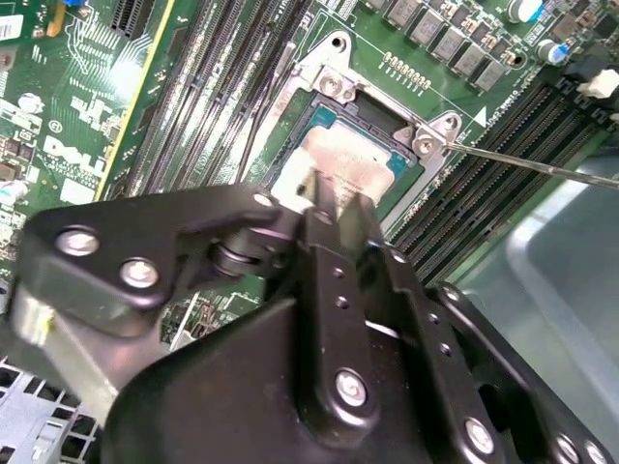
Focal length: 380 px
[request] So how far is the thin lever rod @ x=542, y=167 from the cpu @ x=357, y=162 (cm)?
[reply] 6.8 cm
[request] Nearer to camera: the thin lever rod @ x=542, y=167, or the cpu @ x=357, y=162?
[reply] the thin lever rod
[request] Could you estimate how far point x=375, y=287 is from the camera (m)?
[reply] 0.112 m
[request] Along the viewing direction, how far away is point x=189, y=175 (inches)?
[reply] 6.6 in
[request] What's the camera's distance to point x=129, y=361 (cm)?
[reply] 6.3 cm
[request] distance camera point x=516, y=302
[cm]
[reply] 17.1 cm
